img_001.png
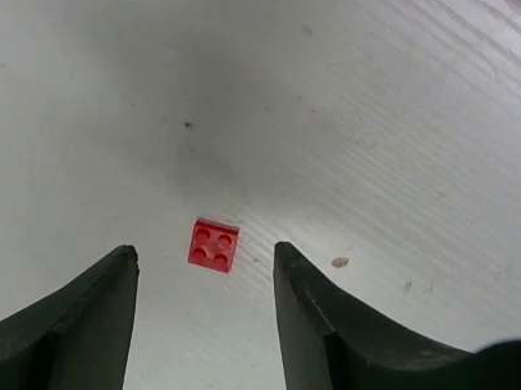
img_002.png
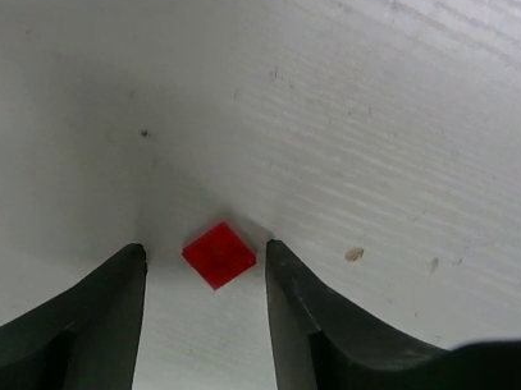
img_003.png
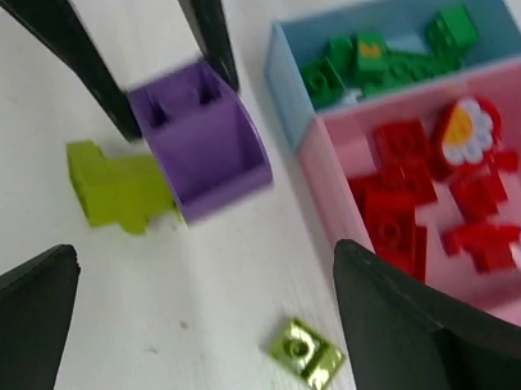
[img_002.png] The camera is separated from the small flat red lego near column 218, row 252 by 15.1 cm.
